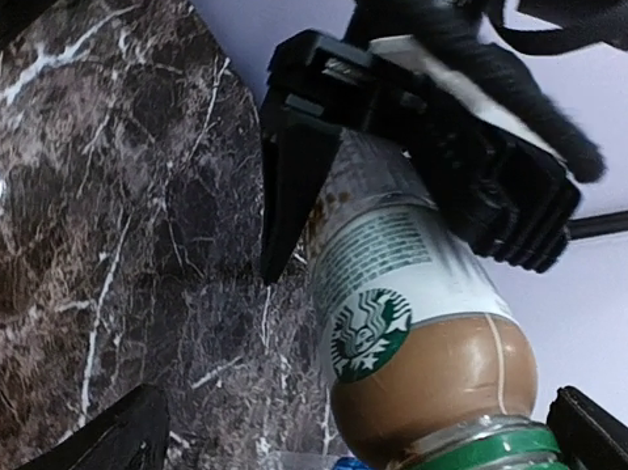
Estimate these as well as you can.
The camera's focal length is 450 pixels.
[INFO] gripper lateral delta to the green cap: Right: 26 millimetres
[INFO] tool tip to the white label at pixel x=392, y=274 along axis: 23 millimetres
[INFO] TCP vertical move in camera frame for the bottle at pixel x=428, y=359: Up
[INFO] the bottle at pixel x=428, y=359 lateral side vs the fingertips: Right
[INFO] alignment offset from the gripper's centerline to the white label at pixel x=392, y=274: Right: 8 millimetres; up: 25 millimetres
